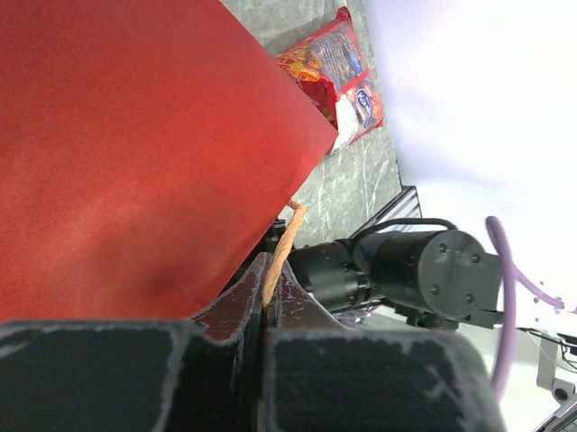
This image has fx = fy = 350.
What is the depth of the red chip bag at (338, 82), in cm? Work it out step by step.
Physical size ≈ 17.3 cm
Endpoints: (311, 34), (366, 132)
Size in the image = √((366 − 311)² + (132 − 34)²) = 112 px
Depth = focal length × physical size ÷ size in the image = 350 × 17.3 ÷ 112 = 54.1 cm
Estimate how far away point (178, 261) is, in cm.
16.7
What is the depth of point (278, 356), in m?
0.033
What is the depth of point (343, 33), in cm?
55.2
